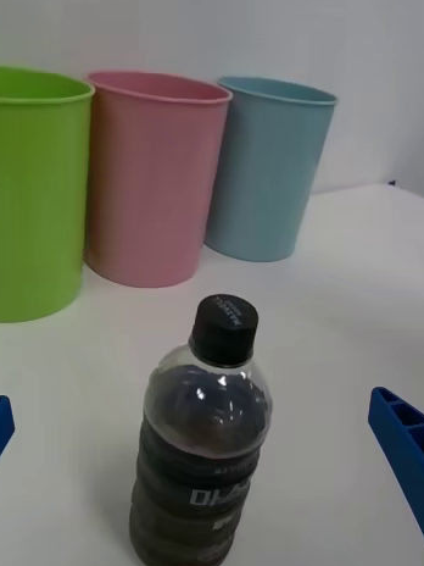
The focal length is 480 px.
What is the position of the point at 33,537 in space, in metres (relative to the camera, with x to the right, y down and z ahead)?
(-0.115, 0.164, 0.307)

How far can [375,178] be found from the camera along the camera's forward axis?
1076 millimetres

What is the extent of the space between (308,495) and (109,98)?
40.0 centimetres

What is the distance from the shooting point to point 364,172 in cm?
104.0

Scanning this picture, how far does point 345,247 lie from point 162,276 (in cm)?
33.8

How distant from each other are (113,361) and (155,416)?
23.0 centimetres

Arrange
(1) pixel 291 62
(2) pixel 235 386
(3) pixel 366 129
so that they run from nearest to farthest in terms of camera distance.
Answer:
1. (2) pixel 235 386
2. (1) pixel 291 62
3. (3) pixel 366 129

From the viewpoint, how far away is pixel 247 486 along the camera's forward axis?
272 mm

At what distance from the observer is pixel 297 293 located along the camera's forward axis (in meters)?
0.628

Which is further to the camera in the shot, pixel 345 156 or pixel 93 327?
pixel 345 156

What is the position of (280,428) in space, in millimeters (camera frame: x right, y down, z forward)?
(60, 127, 421)

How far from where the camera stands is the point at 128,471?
36.0 centimetres

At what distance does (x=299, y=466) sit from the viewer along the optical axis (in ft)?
1.276

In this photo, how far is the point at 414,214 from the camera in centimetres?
95.8

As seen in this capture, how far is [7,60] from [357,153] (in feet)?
2.314

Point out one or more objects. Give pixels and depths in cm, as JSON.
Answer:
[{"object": "small PET bottle", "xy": [201, 448], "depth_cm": 23.2}, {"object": "lime green bin", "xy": [0, 188], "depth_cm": 40.7}, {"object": "light blue bin", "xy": [267, 168], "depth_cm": 60.8}, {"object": "pink bin", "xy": [154, 178], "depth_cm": 50.5}]

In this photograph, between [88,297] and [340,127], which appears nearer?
[88,297]

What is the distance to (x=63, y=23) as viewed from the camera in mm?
517
